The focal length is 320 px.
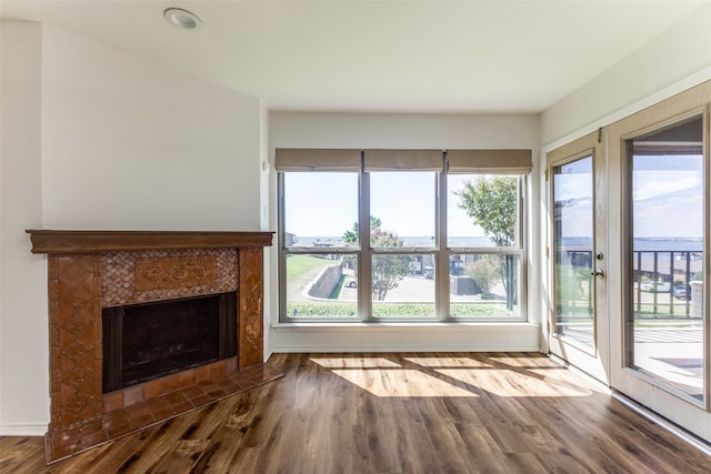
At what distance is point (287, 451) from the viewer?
186cm

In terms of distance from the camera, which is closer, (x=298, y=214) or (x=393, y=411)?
(x=393, y=411)

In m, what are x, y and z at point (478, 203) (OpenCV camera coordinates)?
(1.37, -0.37, 3.55)

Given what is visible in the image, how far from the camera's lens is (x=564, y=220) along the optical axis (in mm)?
3066

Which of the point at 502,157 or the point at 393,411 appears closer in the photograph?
the point at 393,411

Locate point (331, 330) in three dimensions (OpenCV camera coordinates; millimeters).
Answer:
(-255, 997, 3408)

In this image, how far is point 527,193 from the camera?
3518mm

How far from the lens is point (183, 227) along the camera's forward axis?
8.59 feet

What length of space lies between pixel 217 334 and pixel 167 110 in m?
1.89

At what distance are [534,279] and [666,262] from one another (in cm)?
138

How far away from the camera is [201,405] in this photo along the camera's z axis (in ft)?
7.59

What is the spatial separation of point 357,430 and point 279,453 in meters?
0.50

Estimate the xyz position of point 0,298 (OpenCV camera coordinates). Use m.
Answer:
(-2.18, 0.37, 1.96)

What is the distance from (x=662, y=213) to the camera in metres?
2.13

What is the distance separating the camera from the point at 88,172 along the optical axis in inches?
85.7

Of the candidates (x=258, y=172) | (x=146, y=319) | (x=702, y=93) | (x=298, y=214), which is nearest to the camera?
(x=702, y=93)

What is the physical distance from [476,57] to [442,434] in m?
2.58

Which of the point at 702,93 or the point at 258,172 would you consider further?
the point at 258,172

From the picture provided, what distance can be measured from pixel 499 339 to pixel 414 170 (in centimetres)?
203

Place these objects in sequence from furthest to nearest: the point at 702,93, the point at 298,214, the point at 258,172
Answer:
the point at 298,214, the point at 258,172, the point at 702,93

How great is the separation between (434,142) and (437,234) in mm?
1000

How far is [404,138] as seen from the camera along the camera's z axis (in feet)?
11.3

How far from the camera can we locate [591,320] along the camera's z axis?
2.74 metres
